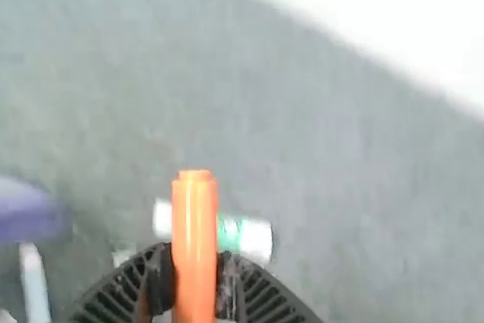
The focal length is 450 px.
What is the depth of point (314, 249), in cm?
33.5
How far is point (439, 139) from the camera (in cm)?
41.4
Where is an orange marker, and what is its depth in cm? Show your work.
Position in the image: (194, 192)
Opposite edges: (175, 294), (215, 294)
Size in pixels = 215 - 175 = 40 px
Physical size ≈ 1.1 cm
Distance from the camera = focal length · physical size / size in pixels = 450 · 1.1 / 40 = 12.4 cm
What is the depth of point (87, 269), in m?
0.299
